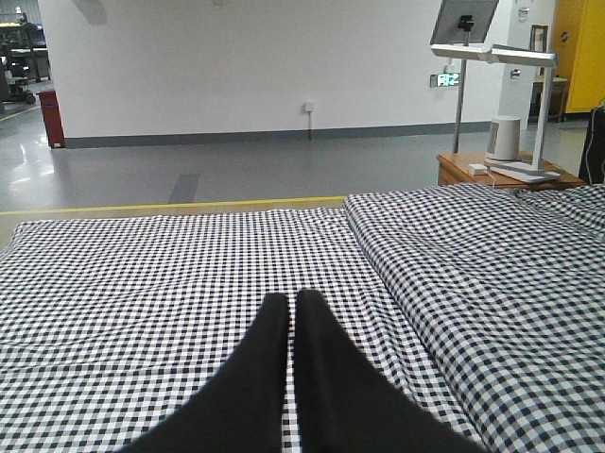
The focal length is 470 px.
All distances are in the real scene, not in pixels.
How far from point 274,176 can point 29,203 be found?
1735 millimetres

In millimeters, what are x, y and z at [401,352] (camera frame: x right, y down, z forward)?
(193, 260, 836)

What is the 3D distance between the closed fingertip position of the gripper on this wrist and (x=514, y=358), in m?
0.69

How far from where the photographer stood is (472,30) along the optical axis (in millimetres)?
2181

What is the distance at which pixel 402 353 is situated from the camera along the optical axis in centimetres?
83.4

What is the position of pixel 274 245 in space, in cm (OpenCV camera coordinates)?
(-4.9, 10.6, 126.4)

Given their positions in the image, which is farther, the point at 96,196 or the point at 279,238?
the point at 96,196

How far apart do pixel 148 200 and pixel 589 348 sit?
287.8 centimetres

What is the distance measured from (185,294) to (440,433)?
3.354 ft

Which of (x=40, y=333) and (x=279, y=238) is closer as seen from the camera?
(x=40, y=333)

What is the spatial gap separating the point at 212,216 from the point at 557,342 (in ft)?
3.38

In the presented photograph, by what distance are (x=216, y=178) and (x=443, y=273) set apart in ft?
9.40

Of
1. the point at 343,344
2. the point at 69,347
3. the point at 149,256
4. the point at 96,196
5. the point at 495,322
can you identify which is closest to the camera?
the point at 343,344

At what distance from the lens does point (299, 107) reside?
15.556 feet

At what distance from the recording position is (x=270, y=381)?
0.08m

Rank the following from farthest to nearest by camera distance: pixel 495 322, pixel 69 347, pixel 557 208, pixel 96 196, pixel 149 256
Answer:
pixel 96 196 → pixel 557 208 → pixel 149 256 → pixel 69 347 → pixel 495 322

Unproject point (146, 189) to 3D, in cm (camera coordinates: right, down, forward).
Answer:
(-107.3, -12.9, 343.4)

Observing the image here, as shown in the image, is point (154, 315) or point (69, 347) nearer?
point (69, 347)

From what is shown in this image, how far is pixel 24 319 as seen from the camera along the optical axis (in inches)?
37.99

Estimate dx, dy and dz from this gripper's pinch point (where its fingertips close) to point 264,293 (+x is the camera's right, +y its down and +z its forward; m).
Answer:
(-0.063, 0.163, 0.913)

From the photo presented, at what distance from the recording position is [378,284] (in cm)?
104.7

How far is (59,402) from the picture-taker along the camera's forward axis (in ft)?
2.43

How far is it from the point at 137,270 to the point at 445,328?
734 millimetres

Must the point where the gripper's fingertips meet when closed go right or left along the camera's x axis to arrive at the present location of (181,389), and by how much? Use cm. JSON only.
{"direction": "left", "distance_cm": 18.1}

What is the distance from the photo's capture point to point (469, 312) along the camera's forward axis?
0.82m

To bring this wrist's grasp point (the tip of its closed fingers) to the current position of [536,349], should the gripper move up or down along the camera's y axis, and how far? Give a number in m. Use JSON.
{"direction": "down", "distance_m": 0.187}

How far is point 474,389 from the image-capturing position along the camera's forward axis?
683mm
